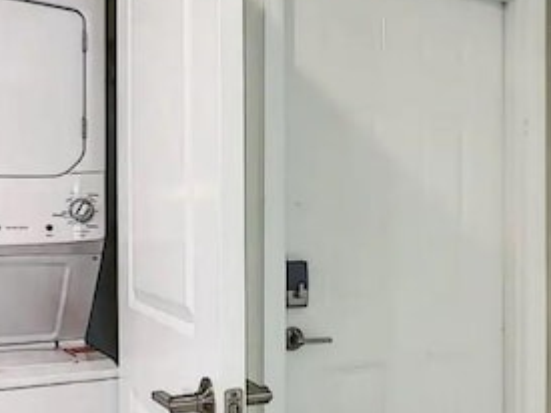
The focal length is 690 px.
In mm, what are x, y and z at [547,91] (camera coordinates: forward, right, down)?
(2427, 949, -395)

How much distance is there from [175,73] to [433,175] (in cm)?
128

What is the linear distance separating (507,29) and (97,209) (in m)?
1.55

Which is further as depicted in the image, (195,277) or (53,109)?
(53,109)

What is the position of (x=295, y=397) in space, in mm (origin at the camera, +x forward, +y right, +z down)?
(2024, 60, 578)

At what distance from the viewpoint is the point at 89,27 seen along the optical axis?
192cm

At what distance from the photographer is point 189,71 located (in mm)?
1145

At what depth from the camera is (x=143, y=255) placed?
145 cm

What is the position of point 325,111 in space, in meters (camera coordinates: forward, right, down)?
(2.10, 0.15, -0.28)

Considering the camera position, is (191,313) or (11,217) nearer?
(191,313)

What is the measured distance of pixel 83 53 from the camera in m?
1.90

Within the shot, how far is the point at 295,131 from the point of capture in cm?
205

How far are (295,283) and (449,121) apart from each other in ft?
2.60

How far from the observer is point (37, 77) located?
1.84 metres

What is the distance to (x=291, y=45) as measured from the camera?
81.2 inches

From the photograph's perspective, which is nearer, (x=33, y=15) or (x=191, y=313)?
(x=191, y=313)

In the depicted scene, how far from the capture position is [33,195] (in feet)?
5.91

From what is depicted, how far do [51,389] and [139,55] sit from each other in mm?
835

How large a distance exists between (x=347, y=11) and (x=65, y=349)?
132 centimetres

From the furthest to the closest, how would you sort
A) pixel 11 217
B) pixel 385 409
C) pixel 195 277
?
1. pixel 385 409
2. pixel 11 217
3. pixel 195 277

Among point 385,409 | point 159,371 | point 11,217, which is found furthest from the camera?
point 385,409

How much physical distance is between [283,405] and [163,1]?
1.14 meters

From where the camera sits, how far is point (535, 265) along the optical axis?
2.36m
